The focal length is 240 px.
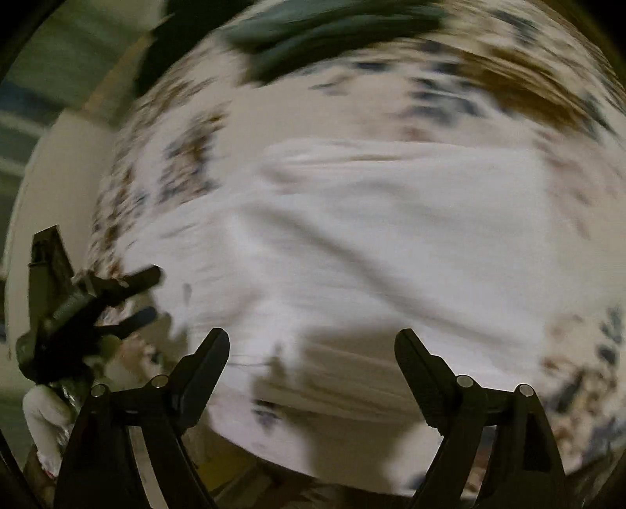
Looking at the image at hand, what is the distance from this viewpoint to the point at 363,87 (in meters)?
0.210

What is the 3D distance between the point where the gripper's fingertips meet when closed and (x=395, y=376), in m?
0.101

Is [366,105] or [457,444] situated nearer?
[457,444]

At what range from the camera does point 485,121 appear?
14.6 centimetres

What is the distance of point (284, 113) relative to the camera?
26.4 cm

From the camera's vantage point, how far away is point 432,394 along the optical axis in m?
0.068

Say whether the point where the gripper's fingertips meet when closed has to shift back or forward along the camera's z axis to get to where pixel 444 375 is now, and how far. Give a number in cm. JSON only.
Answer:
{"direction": "back", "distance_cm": 5.8}

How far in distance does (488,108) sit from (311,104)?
0.653 feet

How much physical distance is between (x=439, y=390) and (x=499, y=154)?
0.197 metres

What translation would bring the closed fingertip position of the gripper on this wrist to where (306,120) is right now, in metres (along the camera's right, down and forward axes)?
(-0.006, -0.205, 0.114)

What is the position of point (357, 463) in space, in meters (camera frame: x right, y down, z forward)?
(0.050, 0.211, 0.191)

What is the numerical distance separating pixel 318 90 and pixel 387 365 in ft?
1.013

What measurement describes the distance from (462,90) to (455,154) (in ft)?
0.280

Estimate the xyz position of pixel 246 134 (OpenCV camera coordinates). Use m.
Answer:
(-0.091, -0.186, 0.298)

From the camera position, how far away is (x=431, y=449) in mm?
158

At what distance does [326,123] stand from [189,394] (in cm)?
26.3

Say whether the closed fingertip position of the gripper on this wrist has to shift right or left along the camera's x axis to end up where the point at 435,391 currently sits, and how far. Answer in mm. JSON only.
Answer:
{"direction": "right", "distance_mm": 42}

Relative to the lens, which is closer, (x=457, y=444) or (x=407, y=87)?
(x=457, y=444)

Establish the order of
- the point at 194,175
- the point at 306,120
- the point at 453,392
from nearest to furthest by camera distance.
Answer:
the point at 453,392, the point at 306,120, the point at 194,175

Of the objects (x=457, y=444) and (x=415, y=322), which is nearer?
(x=457, y=444)

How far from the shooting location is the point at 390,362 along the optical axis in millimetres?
180

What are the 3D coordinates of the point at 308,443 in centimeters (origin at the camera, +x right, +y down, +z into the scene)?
(-0.2, 20.4, 22.2)

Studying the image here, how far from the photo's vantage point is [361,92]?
0.210 meters

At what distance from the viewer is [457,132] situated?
161 mm

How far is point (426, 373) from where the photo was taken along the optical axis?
0.075 m

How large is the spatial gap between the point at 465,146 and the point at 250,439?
16.50 inches

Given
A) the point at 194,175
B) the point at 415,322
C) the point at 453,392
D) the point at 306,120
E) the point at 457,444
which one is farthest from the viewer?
the point at 194,175
